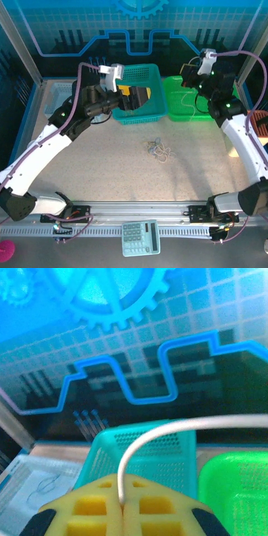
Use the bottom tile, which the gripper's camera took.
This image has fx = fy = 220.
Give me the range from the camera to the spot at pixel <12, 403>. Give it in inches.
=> ~30.0 inches
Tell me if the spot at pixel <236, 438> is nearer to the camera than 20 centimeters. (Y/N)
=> N
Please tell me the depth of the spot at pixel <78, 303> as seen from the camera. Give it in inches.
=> ~17.3 inches
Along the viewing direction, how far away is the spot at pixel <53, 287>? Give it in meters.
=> ~0.431 meters
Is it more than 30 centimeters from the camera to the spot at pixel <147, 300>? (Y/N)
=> Y
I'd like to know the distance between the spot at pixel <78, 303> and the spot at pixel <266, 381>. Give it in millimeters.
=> ~400 millimeters
